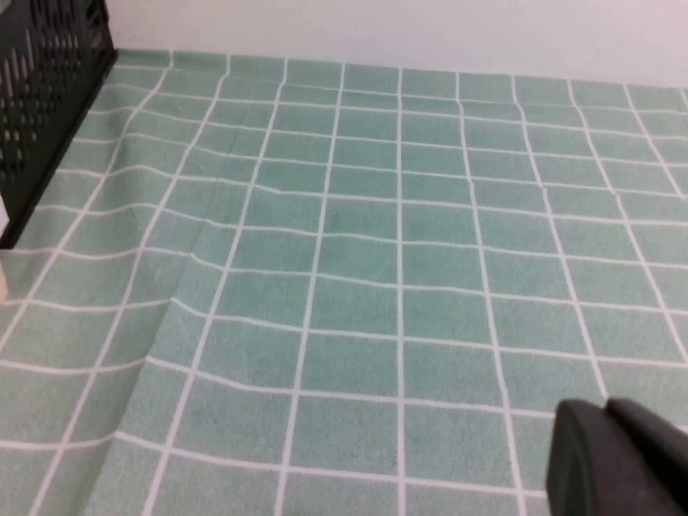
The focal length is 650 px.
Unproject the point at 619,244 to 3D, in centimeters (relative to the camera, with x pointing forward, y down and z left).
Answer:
(38.9, -1.3, -16.9)

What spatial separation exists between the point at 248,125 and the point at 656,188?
280 mm

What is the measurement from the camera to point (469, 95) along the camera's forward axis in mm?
508

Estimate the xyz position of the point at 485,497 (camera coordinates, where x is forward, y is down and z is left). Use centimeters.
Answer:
(26.5, 9.4, -6.0)

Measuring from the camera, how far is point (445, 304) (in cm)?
34.4

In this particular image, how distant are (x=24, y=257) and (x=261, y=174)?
0.15m

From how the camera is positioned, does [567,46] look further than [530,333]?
Yes

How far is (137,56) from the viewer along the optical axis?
525 millimetres

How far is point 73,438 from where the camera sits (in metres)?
0.27

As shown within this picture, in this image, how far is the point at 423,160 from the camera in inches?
17.46

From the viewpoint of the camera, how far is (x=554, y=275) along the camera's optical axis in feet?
1.20

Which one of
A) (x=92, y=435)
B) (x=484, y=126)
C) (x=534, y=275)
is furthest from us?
(x=484, y=126)

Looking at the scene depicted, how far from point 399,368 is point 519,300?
8.4 cm

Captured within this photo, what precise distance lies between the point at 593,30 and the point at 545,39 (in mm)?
35

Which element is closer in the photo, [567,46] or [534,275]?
[534,275]

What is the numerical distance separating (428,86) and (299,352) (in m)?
0.29

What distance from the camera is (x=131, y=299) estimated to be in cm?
33.0

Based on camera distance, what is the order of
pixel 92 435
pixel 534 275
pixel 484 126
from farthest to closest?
pixel 484 126 > pixel 534 275 > pixel 92 435

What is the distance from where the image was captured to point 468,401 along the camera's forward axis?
299 mm

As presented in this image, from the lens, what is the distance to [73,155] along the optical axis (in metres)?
0.43

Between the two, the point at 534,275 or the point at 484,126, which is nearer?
the point at 534,275

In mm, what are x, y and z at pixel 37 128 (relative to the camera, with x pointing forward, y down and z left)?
(396, -83, 181)

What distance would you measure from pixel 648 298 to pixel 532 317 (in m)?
0.07
